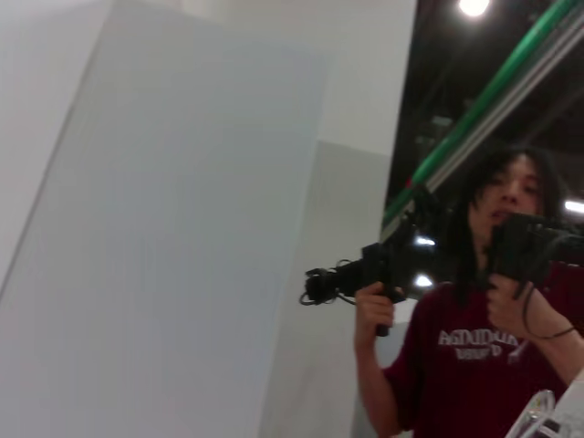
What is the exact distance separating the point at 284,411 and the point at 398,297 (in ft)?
3.00

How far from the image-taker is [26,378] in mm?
733

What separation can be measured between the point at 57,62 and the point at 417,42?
4.71 m

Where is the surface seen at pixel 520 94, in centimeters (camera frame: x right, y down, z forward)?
(145.6, -79.1, 348.7)

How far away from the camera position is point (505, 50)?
15.213 feet

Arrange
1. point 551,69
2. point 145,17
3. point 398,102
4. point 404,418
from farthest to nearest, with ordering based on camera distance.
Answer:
1. point 551,69
2. point 398,102
3. point 404,418
4. point 145,17

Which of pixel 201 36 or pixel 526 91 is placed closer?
pixel 201 36

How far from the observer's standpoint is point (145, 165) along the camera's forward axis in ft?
2.81

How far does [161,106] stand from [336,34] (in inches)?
63.33

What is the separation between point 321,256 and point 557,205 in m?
1.00

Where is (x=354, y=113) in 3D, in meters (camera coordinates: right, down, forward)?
(0.273, -0.432, 2.222)

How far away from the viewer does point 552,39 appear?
10.019 ft

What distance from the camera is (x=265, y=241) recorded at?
0.86 m

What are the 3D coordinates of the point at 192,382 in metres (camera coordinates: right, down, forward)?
(-0.131, 0.225, 0.778)

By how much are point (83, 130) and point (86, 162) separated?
0.171 feet

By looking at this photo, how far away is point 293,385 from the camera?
1824mm

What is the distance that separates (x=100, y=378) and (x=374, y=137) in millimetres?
1664

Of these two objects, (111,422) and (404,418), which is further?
(404,418)

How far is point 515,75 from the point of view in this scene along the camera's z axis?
11.484ft

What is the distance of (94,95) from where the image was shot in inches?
34.28

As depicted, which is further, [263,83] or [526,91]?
[526,91]

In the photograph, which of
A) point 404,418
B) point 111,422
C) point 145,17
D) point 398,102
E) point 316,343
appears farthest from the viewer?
point 398,102

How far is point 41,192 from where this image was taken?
80.4 centimetres
